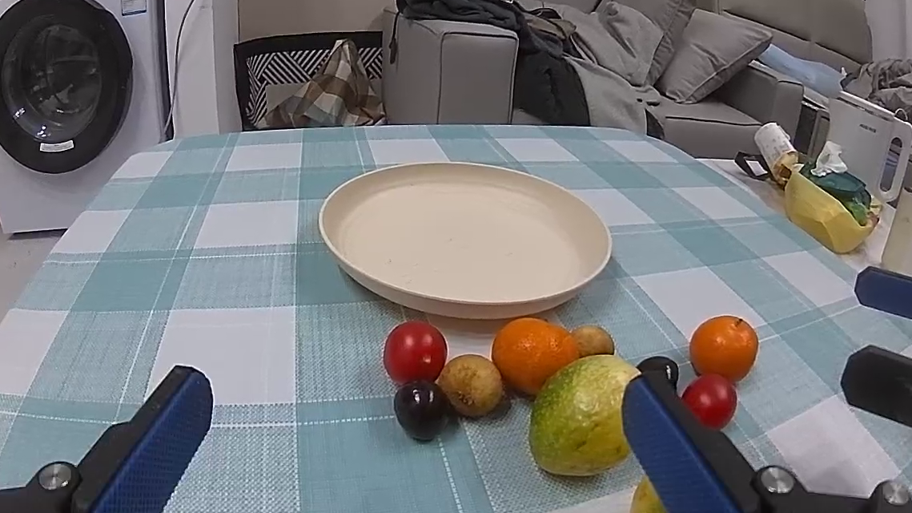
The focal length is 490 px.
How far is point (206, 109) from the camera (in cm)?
114.9
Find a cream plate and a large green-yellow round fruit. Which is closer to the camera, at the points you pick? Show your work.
Cream plate: pixel (476, 242), depth ≈ 34.2 cm
Large green-yellow round fruit: pixel (578, 434), depth ≈ 16.0 cm
Comparison: 16.0 < 34.2
Closer to the camera: large green-yellow round fruit
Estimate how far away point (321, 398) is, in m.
0.22
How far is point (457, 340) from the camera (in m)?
0.26
